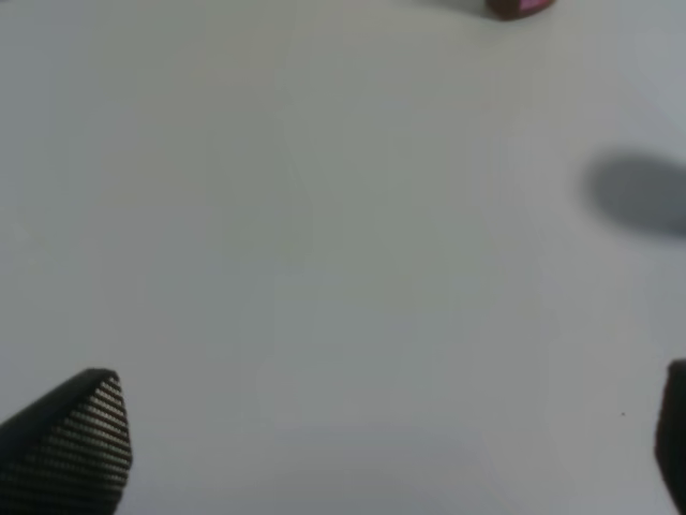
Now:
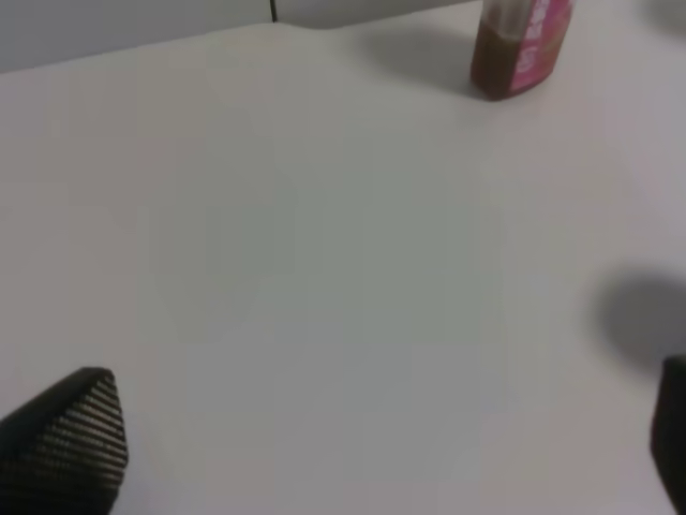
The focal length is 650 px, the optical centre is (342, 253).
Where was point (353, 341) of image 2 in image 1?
[372, 195]
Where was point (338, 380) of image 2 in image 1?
[359, 221]
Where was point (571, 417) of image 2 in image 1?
[556, 248]
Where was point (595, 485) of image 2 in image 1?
[574, 293]
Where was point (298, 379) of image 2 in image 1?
[325, 220]
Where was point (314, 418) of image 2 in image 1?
[338, 247]
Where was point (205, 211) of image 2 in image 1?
[247, 104]
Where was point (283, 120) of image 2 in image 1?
[315, 40]
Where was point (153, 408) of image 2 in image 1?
[204, 238]
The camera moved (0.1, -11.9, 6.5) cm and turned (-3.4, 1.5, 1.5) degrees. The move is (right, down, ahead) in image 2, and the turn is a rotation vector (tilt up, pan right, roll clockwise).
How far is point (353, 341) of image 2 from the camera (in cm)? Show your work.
Same point in image 1: (372, 195)
Lens distortion: small
Without the rotation = (372, 195) rotated by (3.4, -1.5, -1.5) degrees = (353, 155)
Disparity in y = 155 - 341 = -186 px
Pixels from centre = 155 - 253 = -98 px
Depth = (focal length * move down - pixels from centre * move ahead) / disparity = (650 * (-11.9) - (-98) * 6.5) / (-186) = (-7735 - (-637)) / (-186) = -7098 / (-186) = 38.2 cm
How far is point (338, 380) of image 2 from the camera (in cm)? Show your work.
Same point in image 1: (359, 221)
Lens distortion: small
Without the rotation = (359, 221) rotated by (3.4, -1.5, -1.5) degrees = (341, 182)
Disparity in y = 182 - 380 = -198 px
Pixels from centre = 182 - 253 = -71 px
Depth = (focal length * move down - pixels from centre * move ahead) / disparity = (650 * (-11.9) - (-71) * 6.5) / (-198) = (-7735 - (-461.5)) / (-198) = -7273.5 / (-198) = 36.7 cm
